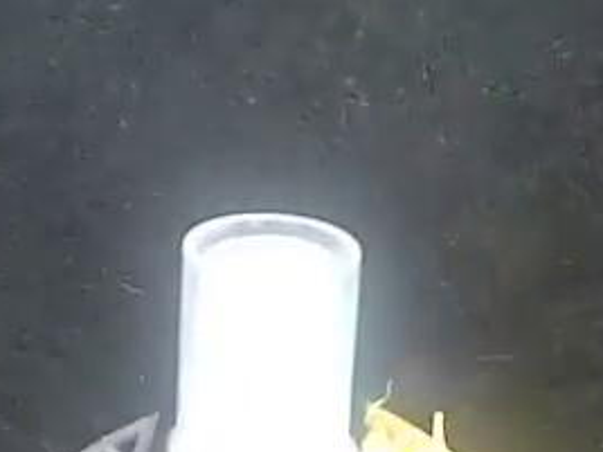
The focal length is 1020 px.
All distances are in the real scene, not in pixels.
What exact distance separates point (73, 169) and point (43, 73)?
16mm

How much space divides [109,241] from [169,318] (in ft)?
0.057

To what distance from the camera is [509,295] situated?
17.2 centimetres

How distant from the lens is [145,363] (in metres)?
0.182

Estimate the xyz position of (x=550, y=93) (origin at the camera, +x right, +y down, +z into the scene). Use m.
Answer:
(0.037, -0.020, 0.155)

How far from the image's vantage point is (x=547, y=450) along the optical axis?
185mm

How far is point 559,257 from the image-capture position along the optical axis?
0.550 ft

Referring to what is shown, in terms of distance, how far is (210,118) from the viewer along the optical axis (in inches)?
6.34

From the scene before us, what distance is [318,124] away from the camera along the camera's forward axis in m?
0.160

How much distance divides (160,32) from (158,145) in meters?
0.018

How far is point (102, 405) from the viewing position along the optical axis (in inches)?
7.38

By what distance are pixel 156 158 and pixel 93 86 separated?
1.5cm

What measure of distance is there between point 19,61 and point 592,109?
3.43 inches

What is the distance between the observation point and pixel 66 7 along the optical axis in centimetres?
15.5

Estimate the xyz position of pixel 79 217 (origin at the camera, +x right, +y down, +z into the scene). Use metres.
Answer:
(-0.037, -0.001, 0.170)

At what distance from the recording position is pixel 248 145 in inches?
6.40

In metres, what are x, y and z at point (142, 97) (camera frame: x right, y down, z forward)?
(-0.024, -0.020, 0.160)
